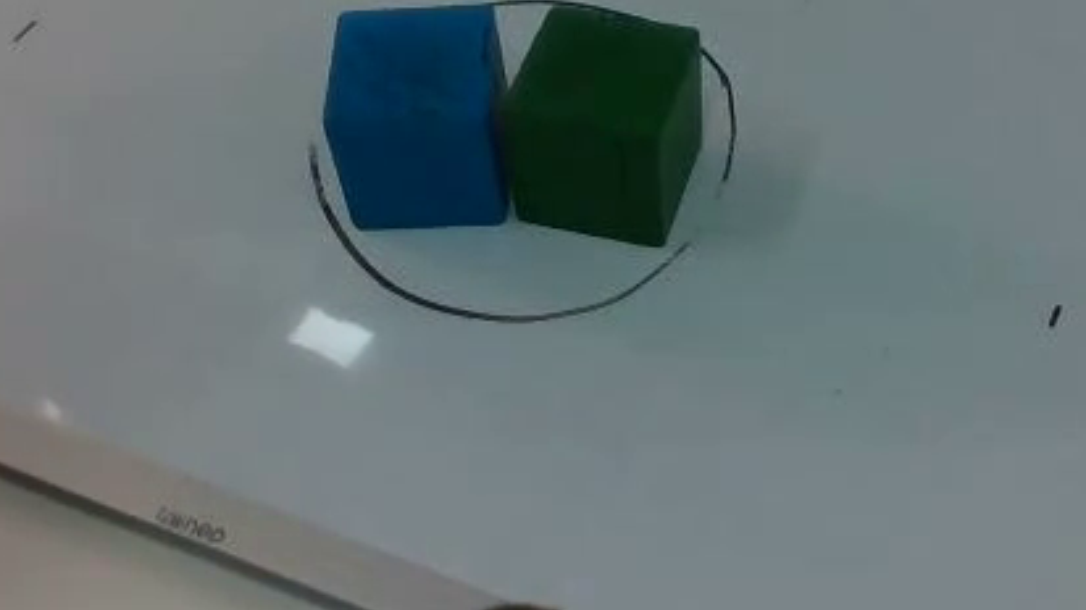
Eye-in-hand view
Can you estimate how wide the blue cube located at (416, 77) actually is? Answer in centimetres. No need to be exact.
About 5 cm.
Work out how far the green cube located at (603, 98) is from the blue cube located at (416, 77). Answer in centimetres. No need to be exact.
About 6 cm.
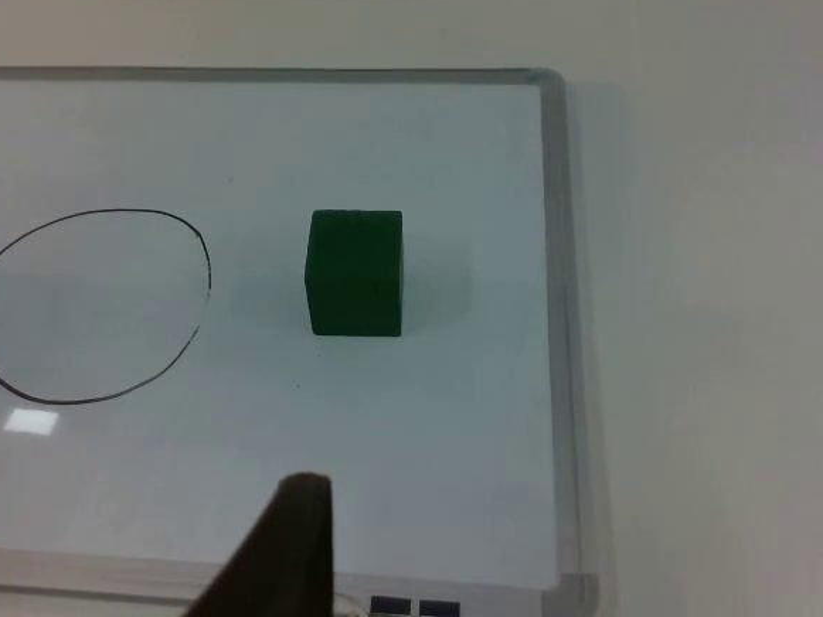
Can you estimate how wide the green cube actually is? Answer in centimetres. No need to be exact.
About 5 cm.
